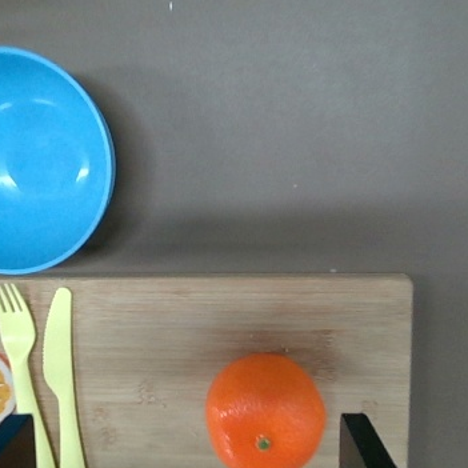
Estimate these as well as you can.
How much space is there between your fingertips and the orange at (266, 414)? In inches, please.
about 5.9in
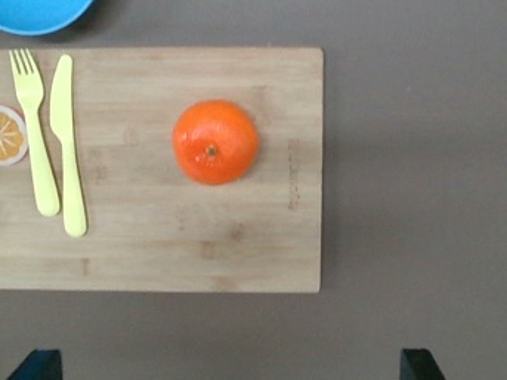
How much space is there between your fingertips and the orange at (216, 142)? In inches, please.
about 12.9in
